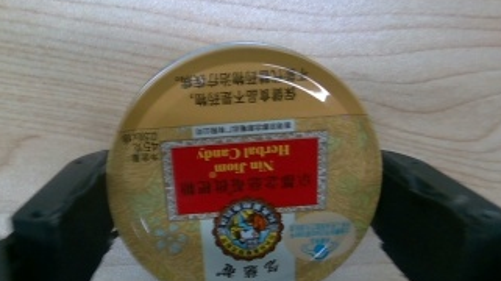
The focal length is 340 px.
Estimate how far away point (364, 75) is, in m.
0.103
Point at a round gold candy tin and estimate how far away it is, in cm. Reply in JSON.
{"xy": [244, 160], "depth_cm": 7.3}
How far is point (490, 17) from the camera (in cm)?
10.0
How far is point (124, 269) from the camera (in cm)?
11.6
